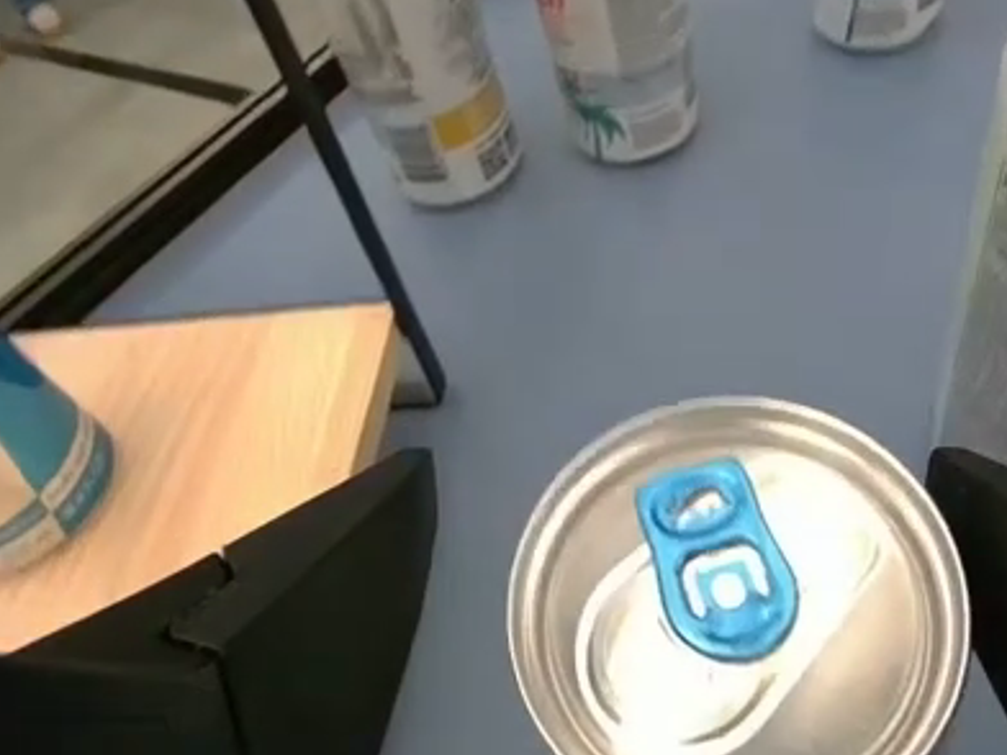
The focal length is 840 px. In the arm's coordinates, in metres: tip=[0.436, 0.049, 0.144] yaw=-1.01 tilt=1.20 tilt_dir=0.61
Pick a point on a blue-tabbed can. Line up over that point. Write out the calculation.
Blue-tabbed can: pixel (730, 620)
Going straight down, the gripper lands at: (681, 487)
Offset right in the image: about 0.004 m
Offset up in the image: about -0.022 m
Image right, in the arm's axes = (cos(yaw), sin(yaw)) = (cos(-1.01), sin(-1.01)) = (0.532, -0.847)
Image up, in the arm's axes = (-sin(yaw), cos(yaw)) = (0.847, 0.532)
Move = offset right * image right + offset up * image up = 0.004 * (0.532, -0.847) + (-0.022) * (0.847, 0.532) = (-0.017, -0.015) m
Target = tip + move = (0.436, 0.049) + (-0.017, -0.015) = (0.419, 0.034) m
Distance to move = sqrt((-0.017)^2 + (-0.015)^2) = 0.023 m
Already lined up (within 0.02 m)? 0.023 >= 0.02, so no
